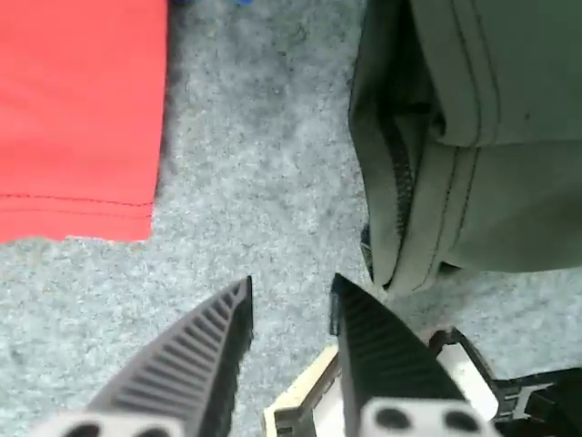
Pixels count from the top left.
Q: What's the distance from my viewpoint to the spot at pixel (21, 257), in centimetres?
A: 17.9 cm
Q: What's the distance from my viewpoint to the spot at pixel (255, 409), in centimetres?
A: 24.2 cm
Q: What's the distance from my viewpoint to the spot at pixel (170, 121), in centimetres?
A: 15.7 cm
